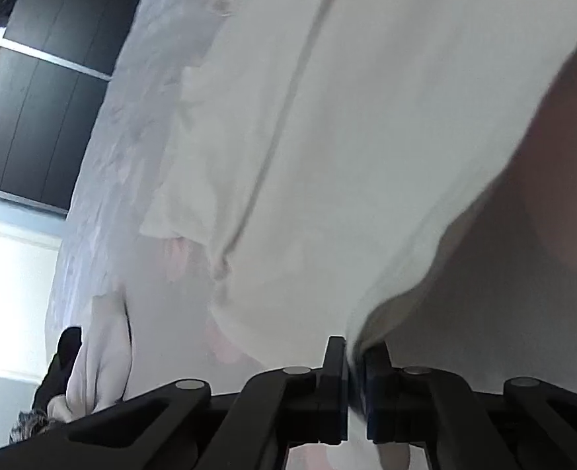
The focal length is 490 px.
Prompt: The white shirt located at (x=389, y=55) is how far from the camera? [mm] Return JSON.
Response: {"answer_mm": 261}

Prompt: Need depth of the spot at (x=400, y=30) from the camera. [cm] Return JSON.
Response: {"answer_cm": 25.8}

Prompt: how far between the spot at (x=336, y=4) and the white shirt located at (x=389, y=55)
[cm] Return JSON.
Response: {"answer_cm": 9.7}

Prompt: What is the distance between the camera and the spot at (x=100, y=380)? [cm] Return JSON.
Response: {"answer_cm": 53.9}

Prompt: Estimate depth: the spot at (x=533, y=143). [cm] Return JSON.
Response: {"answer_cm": 17.5}

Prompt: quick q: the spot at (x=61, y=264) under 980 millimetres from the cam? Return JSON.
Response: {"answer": false}

